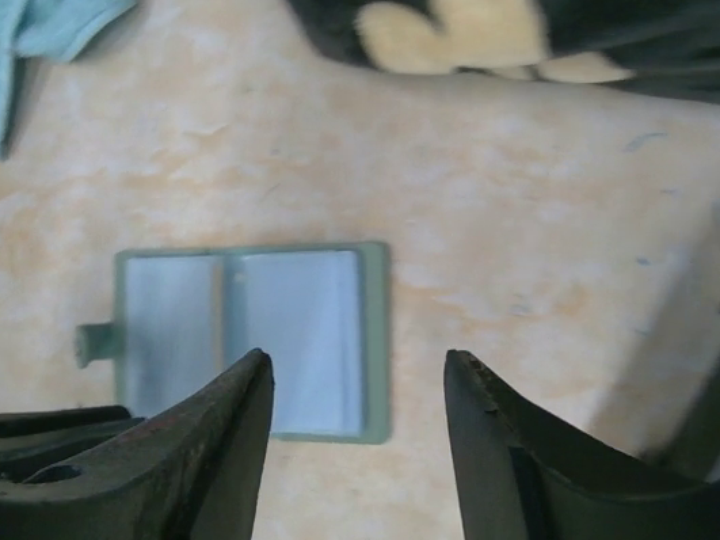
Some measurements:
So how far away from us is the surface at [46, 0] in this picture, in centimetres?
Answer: Measured from the camera, the surface at [46, 0] is 33.7 cm away.
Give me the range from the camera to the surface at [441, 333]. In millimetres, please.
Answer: The range from the camera to the surface at [441, 333] is 301 mm.
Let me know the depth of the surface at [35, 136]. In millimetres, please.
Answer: Along the camera's viewing axis, the surface at [35, 136] is 359 mm out.
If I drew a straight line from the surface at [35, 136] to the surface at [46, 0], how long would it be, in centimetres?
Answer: The straight-line distance between the surface at [35, 136] and the surface at [46, 0] is 7.8 cm.
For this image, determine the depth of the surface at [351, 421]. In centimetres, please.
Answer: Measured from the camera, the surface at [351, 421] is 30.7 cm away.
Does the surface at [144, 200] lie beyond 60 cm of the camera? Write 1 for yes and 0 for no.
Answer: 0
